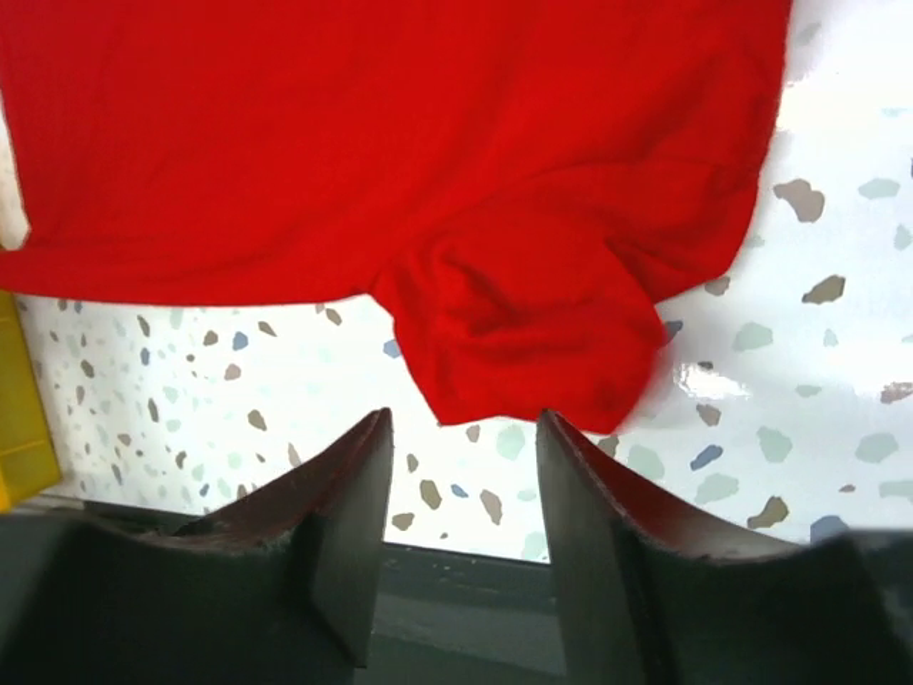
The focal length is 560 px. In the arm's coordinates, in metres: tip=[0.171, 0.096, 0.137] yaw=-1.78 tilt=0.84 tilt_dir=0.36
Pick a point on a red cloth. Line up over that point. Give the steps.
Red cloth: pixel (518, 170)
Spot straight below the gripper: (603, 346)
Error right in the picture ~ -0.045 m
Error up in the picture ~ 0.077 m
Picture right, in the arm's axes = (cos(yaw), sin(yaw)) = (cos(-1.78), sin(-1.78)) = (-0.208, -0.978)
Picture up, in the arm's axes = (-sin(yaw), cos(yaw)) = (0.978, -0.208)
Move = error right * picture right + error up * picture up = -0.045 * (-0.208, -0.978) + 0.077 * (0.978, -0.208) = (0.085, 0.028) m
Target = tip + move = (0.171, 0.096) + (0.085, 0.028) = (0.256, 0.124) m
Length of the move = sqrt(0.085**2 + 0.028**2) = 0.089 m
Lined up before the move (within 0.02 m)? 0.089 >= 0.02, so no
